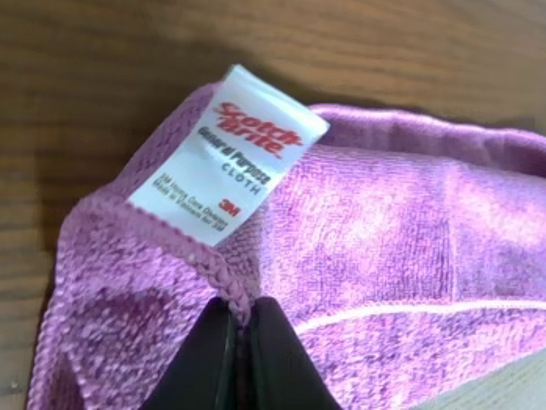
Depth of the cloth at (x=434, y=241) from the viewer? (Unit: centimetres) Approximately 20.4 centimetres.
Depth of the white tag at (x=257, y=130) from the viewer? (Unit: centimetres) Approximately 13.6 centimetres.
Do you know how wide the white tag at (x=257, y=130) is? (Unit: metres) 0.026 metres, roughly.
